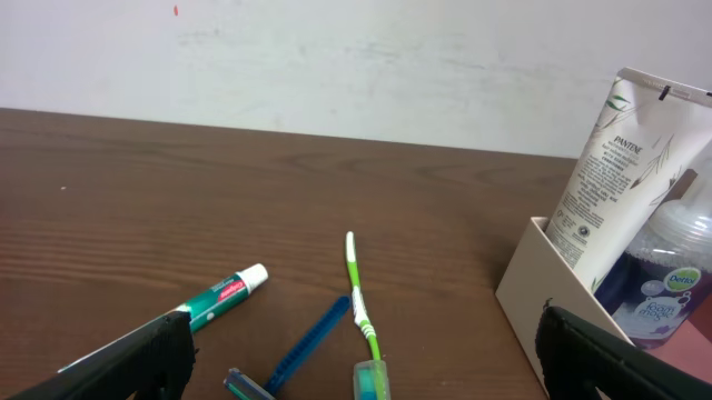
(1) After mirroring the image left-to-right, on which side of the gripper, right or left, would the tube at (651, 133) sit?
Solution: left
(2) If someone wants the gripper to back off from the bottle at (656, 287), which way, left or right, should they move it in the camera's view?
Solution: left
